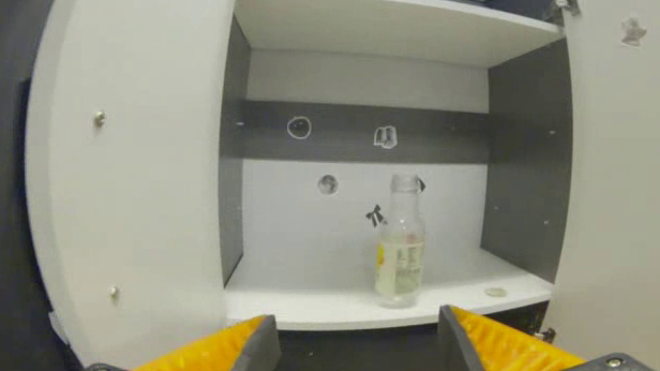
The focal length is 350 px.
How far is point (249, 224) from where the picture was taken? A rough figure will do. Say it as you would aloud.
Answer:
sixty-six centimetres
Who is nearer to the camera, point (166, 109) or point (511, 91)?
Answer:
point (166, 109)
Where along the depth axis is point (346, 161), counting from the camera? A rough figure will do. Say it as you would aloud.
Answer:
sixty-six centimetres
